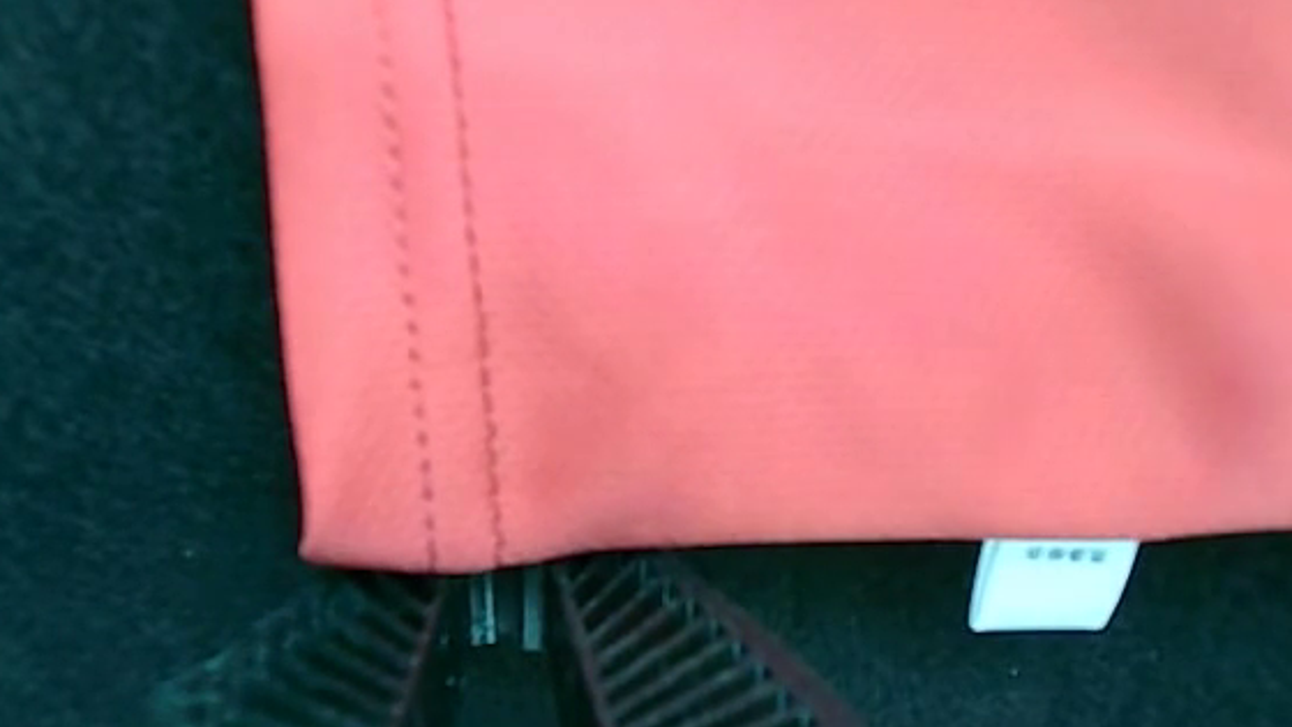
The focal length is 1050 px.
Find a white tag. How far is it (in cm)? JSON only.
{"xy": [1050, 582], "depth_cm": 11.8}
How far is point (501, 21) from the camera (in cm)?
10.1
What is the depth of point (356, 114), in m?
0.100
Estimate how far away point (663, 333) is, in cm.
10.5
